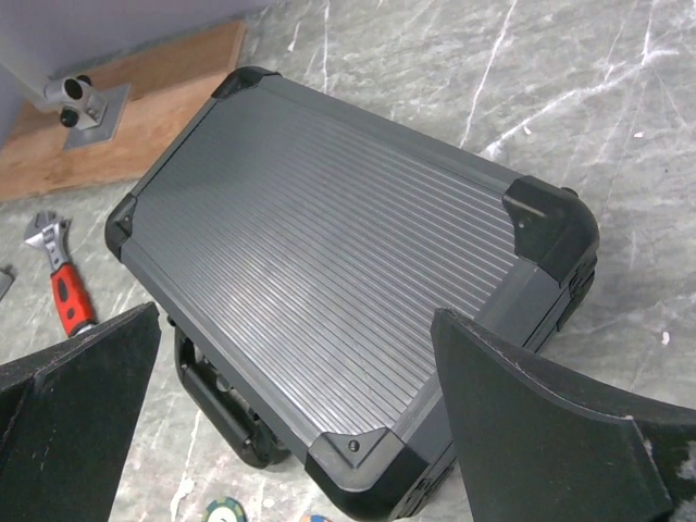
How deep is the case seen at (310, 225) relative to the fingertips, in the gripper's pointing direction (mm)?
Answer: 139 mm
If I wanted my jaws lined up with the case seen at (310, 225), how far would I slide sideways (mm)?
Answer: right by 5 mm
